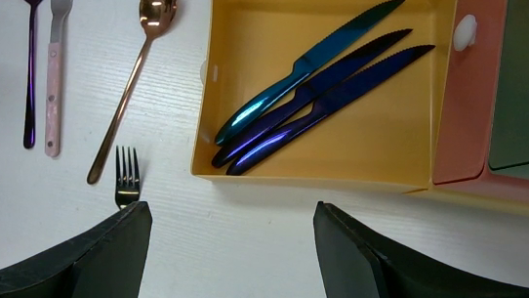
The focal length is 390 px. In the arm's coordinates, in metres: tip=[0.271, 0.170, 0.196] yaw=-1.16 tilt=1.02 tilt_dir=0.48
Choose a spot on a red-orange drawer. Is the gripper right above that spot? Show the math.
Red-orange drawer: at (468, 110)
Spot straight below the gripper: (260, 215)
Error right in the image ≈ 0.128 m
Error up in the image ≈ 0.056 m
Image right, in the arm's axes = (cos(yaw), sin(yaw)) = (cos(-1.16), sin(-1.16)) = (0.399, -0.917)
Image up, in the arm's axes = (-sin(yaw), cos(yaw)) = (0.917, 0.399)
Move = error right · image right + error up · image up = 0.128 · (0.399, -0.917) + 0.056 · (0.917, 0.399) = (0.102, -0.095) m
New position = tip + move = (0.271, 0.170) + (0.102, -0.095) = (0.373, 0.075) m
Distance to move = √(0.102² + (-0.095)²) = 0.139 m
Lined up (within 0.02 m)? 0.139 ≥ 0.02, so no
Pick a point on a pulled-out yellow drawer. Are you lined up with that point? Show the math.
Pulled-out yellow drawer: at (311, 180)
Spot straight below the gripper: (260, 215)
Error right in the image ≈ 0.044 m
Error up in the image ≈ 0.029 m
Image right, in the arm's axes = (cos(yaw), sin(yaw)) = (cos(-1.16), sin(-1.16)) = (0.399, -0.917)
Image up, in the arm's axes = (-sin(yaw), cos(yaw)) = (0.917, 0.399)
Move = error right · image right + error up · image up = 0.044 · (0.399, -0.917) + 0.029 · (0.917, 0.399) = (0.044, -0.029) m
New position = tip + move = (0.271, 0.170) + (0.044, -0.029) = (0.315, 0.141) m
Distance to move = √(0.044² + (-0.029)²) = 0.053 m
Lined up (within 0.02 m)? 0.053 ≥ 0.02, so no
